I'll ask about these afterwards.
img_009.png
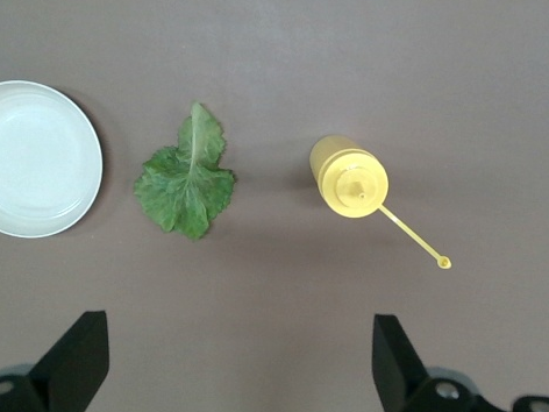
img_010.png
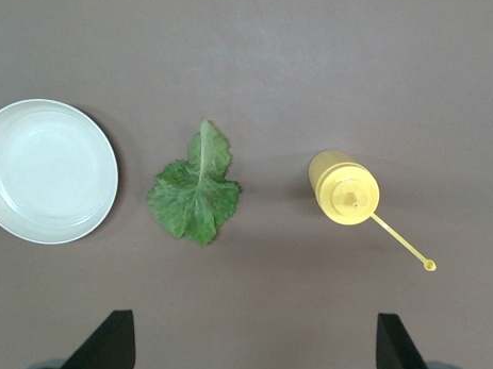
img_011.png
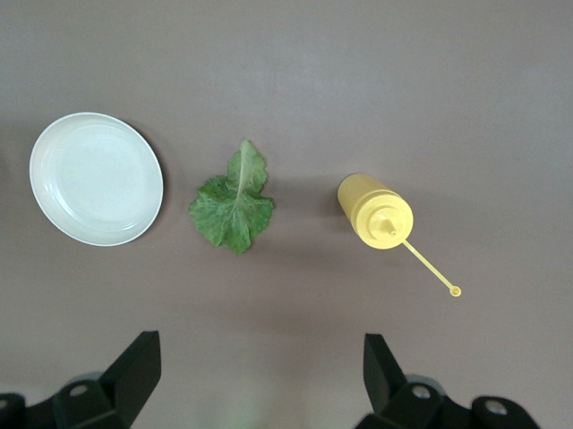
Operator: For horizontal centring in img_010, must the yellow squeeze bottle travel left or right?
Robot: left
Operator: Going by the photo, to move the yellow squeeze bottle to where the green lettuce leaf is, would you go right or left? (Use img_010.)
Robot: left
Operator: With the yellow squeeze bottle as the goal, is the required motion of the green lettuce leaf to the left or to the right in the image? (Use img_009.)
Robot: right
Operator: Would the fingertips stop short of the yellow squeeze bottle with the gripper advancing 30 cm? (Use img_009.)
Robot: no
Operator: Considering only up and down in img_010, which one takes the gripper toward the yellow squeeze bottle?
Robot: up
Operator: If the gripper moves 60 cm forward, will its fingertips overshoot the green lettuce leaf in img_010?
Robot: yes
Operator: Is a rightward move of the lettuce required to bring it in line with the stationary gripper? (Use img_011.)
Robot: yes
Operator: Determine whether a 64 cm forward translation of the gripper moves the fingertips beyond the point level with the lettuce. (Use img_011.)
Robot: yes
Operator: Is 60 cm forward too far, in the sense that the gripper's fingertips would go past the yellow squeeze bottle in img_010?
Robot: yes
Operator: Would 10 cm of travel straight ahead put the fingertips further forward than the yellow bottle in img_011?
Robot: no
